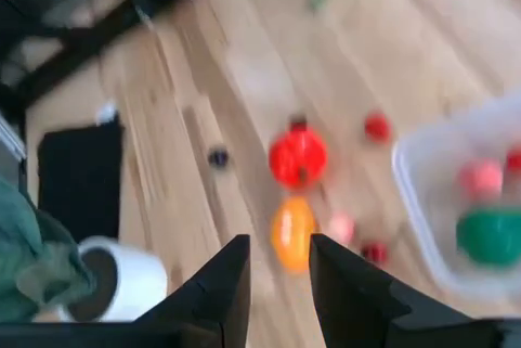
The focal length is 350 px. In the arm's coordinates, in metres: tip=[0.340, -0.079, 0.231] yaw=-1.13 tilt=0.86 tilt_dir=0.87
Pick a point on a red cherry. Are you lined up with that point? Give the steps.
Red cherry: at (377, 126)
Spot straight below the gripper: (382, 306)
Offset right in the picture ≈ 0.020 m
Offset up in the picture ≈ 0.165 m
Picture right, in the arm's axes = (cos(yaw), sin(yaw)) = (cos(-1.13), sin(-1.13)) = (0.427, -0.904)
Picture up, in the arm's axes = (-sin(yaw), cos(yaw)) = (0.904, 0.427)
Move = offset right · picture right + offset up · picture up = 0.020 · (0.427, -0.904) + 0.165 · (0.904, 0.427) = (0.158, 0.052) m
Goal = tip + move = (0.340, -0.079) + (0.158, 0.052) = (0.498, -0.027) m
Distance to move = √(0.158² + 0.052²) = 0.166 m
Lined up (within 0.02 m)? 0.166 ≥ 0.02, so no
